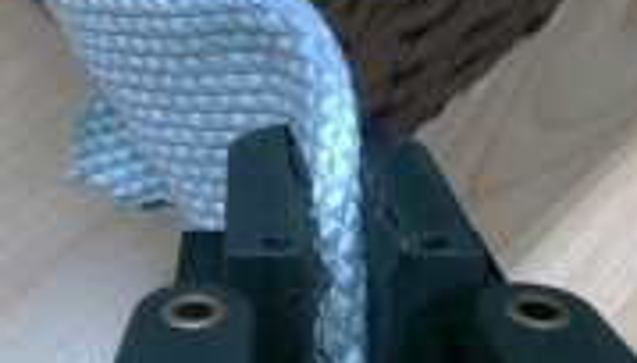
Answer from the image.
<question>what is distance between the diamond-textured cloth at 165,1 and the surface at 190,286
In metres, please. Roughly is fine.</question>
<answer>0.05</answer>
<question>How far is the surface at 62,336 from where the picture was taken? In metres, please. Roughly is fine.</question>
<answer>0.16</answer>
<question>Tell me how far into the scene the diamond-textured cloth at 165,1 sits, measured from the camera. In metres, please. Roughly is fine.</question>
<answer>0.11</answer>
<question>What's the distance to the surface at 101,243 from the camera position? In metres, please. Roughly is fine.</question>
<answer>0.17</answer>
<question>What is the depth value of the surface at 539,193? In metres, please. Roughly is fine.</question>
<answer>0.19</answer>
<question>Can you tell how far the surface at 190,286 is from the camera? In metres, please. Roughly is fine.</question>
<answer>0.07</answer>
